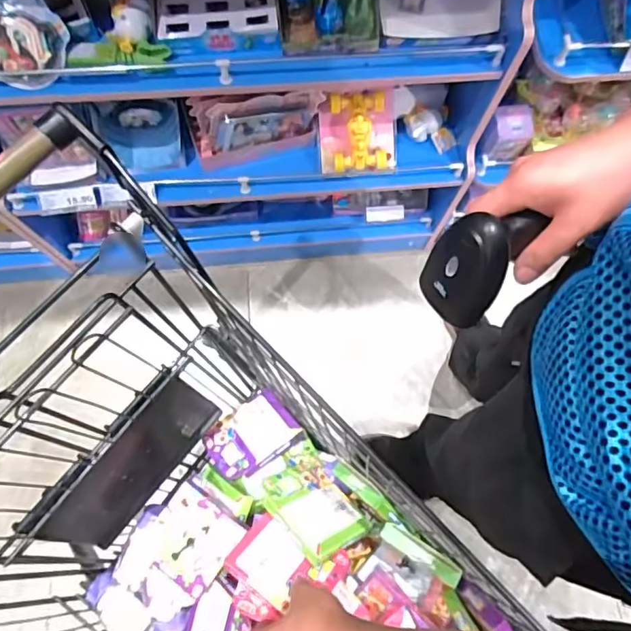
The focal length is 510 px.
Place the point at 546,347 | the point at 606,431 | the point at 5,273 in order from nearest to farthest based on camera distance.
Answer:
the point at 606,431 → the point at 546,347 → the point at 5,273

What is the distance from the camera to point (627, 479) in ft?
0.951

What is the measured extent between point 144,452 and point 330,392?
625 millimetres

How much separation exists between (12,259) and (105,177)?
0.387 metres

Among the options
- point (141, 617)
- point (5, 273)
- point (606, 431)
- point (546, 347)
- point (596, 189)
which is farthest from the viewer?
point (5, 273)

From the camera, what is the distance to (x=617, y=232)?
1.025 ft

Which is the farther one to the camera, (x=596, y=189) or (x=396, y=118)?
(x=396, y=118)

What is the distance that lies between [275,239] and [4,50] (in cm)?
63.9

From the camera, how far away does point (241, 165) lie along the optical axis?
3.133 ft

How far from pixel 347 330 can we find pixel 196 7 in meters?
0.780

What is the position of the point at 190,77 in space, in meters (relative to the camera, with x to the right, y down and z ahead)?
(-0.185, -0.354, 0.738)

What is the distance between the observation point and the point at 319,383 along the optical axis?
1.242 metres

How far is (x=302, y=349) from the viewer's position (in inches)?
49.81

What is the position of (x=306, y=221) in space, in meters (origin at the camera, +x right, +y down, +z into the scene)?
(-0.021, -0.226, 1.208)

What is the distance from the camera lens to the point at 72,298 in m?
1.256

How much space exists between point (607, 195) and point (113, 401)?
951mm

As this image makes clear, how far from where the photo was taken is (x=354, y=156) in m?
0.927

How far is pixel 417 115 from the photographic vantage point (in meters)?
0.962

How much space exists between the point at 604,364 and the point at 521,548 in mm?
225

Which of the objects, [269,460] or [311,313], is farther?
[311,313]

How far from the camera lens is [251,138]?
91.1cm

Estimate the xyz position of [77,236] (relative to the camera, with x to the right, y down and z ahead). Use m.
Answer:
(-0.530, -0.179, 1.147)

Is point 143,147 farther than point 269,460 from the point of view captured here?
Yes
